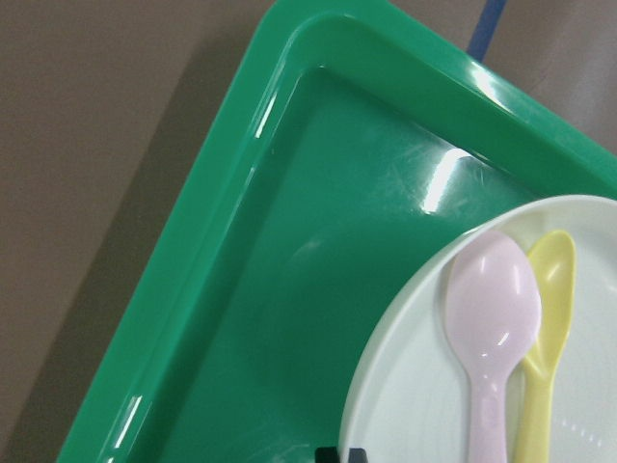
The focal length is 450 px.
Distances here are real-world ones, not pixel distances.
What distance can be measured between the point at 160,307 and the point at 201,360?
0.146 feet

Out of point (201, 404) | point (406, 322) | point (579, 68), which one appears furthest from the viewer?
point (579, 68)

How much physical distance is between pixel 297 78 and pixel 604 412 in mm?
194

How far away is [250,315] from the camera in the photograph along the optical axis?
19.8cm

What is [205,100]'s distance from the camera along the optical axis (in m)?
0.19

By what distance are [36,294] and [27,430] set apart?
5.4 centimetres

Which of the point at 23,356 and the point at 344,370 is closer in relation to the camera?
the point at 23,356

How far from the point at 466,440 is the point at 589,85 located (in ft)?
0.68

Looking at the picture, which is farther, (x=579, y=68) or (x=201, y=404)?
(x=579, y=68)

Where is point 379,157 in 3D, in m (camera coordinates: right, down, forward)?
(0.034, -0.036, 0.213)

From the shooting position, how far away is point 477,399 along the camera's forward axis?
0.17 meters

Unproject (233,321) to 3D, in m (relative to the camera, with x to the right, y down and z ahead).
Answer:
(-0.033, 0.039, 0.196)

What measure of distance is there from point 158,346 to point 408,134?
14.6 cm

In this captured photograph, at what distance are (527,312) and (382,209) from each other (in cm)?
7.8

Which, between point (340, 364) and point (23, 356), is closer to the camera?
point (23, 356)

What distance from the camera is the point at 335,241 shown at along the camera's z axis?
20.8cm

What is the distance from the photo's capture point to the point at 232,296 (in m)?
0.20

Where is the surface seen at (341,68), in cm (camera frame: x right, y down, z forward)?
(1.5, -7.4, 20.1)

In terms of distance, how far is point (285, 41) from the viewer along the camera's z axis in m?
0.17

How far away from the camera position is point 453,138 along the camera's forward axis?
0.729ft

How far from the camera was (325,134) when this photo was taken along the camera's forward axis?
0.20m

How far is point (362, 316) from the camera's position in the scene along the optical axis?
213 mm

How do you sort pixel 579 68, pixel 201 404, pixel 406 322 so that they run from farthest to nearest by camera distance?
pixel 579 68 > pixel 201 404 > pixel 406 322
